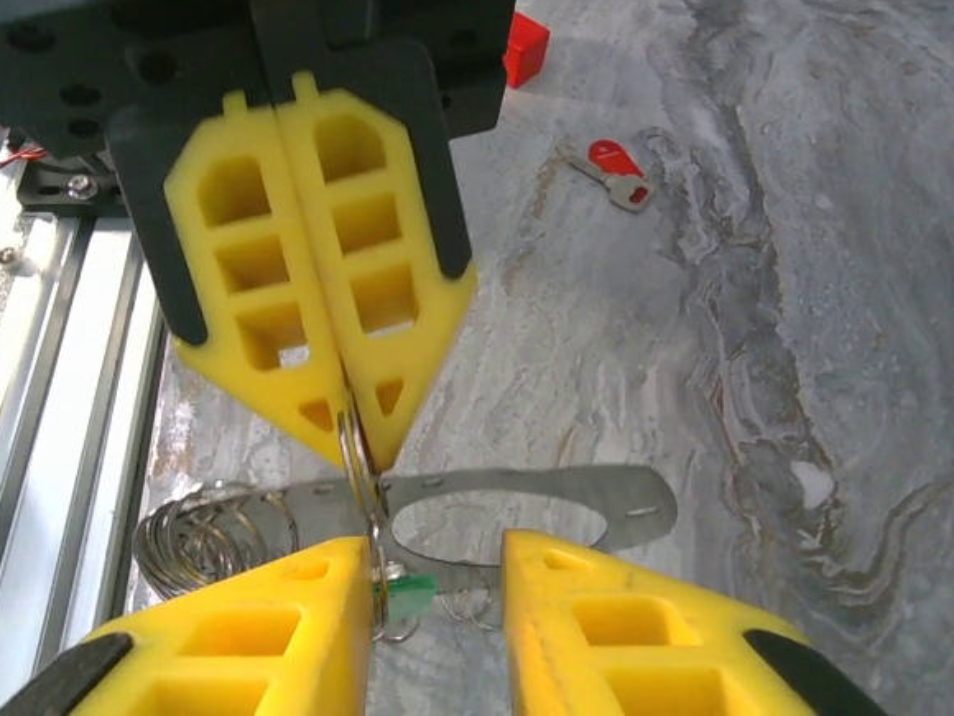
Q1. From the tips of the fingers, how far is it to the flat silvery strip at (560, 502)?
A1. 19.3 cm.

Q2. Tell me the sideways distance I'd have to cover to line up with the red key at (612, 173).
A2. Right: 10.6 cm.

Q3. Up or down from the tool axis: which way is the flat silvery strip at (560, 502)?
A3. Down.

